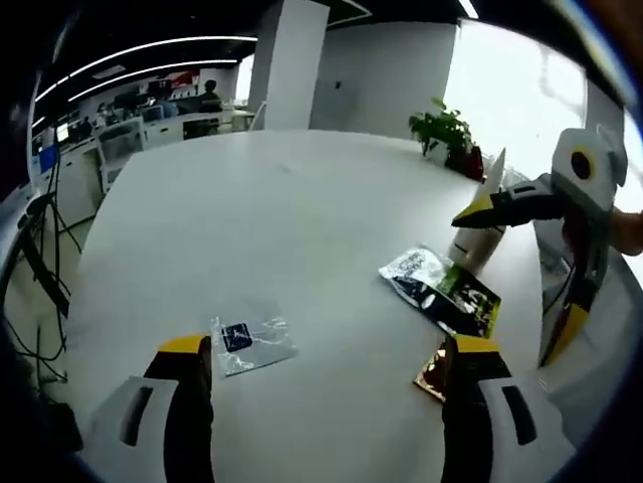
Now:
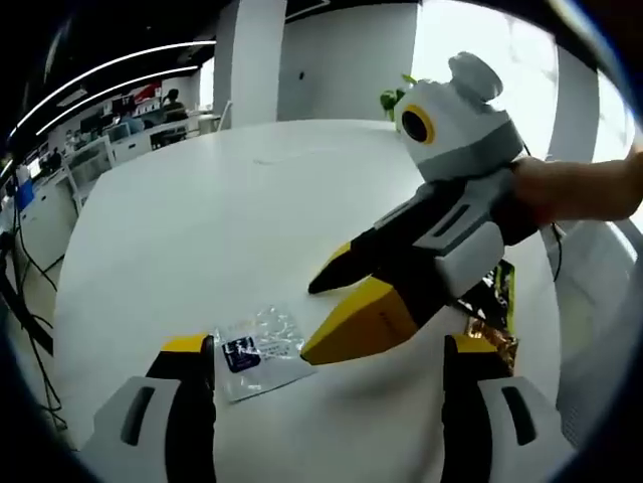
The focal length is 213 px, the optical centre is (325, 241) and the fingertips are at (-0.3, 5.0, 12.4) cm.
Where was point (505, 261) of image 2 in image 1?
[493, 291]
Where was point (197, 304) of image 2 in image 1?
[206, 290]
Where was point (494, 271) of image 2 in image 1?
[478, 299]
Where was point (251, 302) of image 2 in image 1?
[252, 294]
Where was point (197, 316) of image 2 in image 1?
[202, 298]
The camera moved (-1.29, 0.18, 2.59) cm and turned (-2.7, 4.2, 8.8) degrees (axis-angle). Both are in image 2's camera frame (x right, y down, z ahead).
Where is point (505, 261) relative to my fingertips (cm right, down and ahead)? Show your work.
In image 1: (493, 291)
Lens distortion: too large to triangulate
Estimated depth ≈ 20.6 cm
Right of the camera ≈ 23.9 cm
Down from the camera ≈ 2.6 cm
Offset = (right, down, depth) − fingertips = (23.9, 2.6, 20.6) − (-0.3, 5.0, 12.4) = (24.2, -2.4, 8.2) cm
Between the fingers? no
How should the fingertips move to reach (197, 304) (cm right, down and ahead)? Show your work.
In image 1: (206, 290)
Lens distortion: too large to triangulate
Estimated depth ≈ 14.3 cm
Right of the camera ≈ -10.3 cm
Down from the camera ≈ 5.0 cm
Offset = (right, down, depth) − fingertips = (-10.3, 5.0, 14.3) − (-0.3, 5.0, 12.4) = (-10.0, 0.0, 1.9) cm
Between the fingers? no
